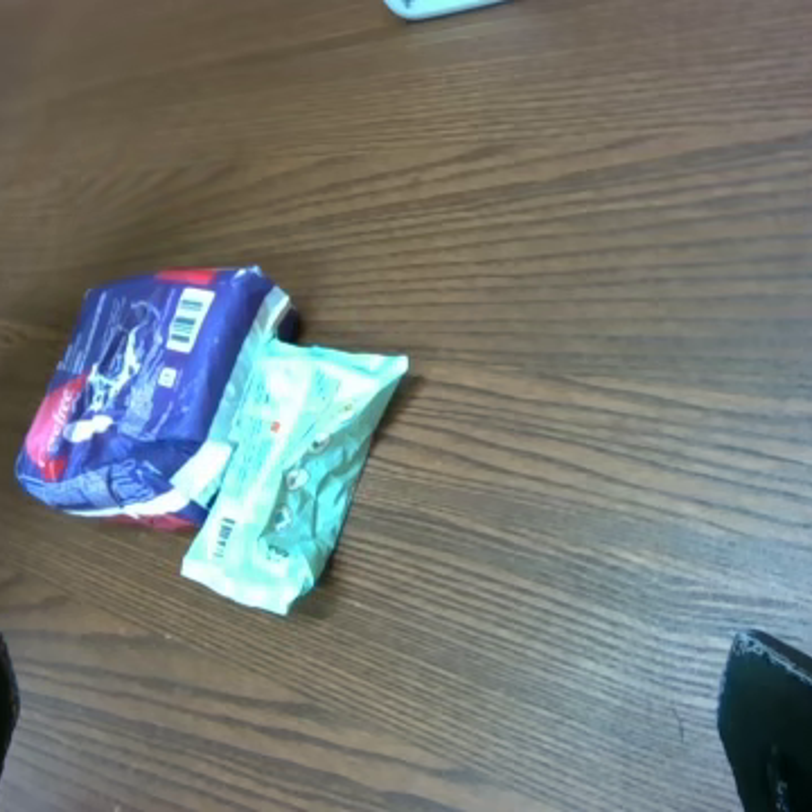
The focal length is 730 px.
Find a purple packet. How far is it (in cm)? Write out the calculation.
Location: (127, 449)
Edge pixels: (104, 516), (208, 269)
Size in pixels = √((208 − 104)² + (516 − 269)²) = 268 px
Physical size ≈ 13.2 cm
Distance from the camera = focal length × physical size ÷ size in pixels = 730 × 13.2 ÷ 268 = 36.0 cm
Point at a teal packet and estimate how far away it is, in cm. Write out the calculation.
Location: (316, 395)
Edge pixels: (236, 601), (337, 352)
Size in pixels = √((337 − 236)² + (601 − 352)²) = 269 px
Physical size ≈ 11.9 cm
Distance from the camera = focal length × physical size ÷ size in pixels = 730 × 11.9 ÷ 269 = 32.3 cm
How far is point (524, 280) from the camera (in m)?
0.338
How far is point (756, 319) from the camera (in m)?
0.281
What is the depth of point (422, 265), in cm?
37.0
